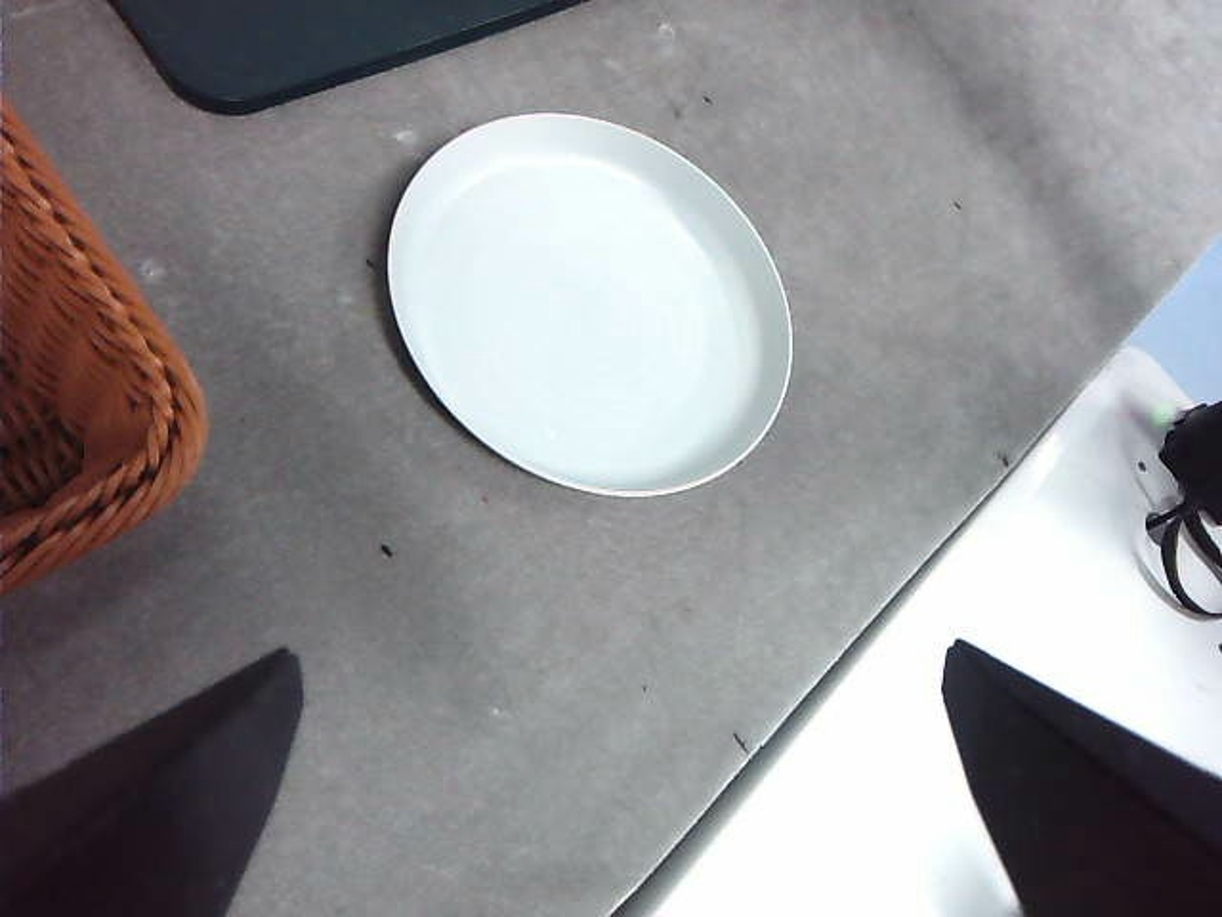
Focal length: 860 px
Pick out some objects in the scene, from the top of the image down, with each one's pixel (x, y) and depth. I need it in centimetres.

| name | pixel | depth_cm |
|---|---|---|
| white plate | [577, 293] | 39.4 |
| brown wicker basket | [104, 417] | 27.3 |

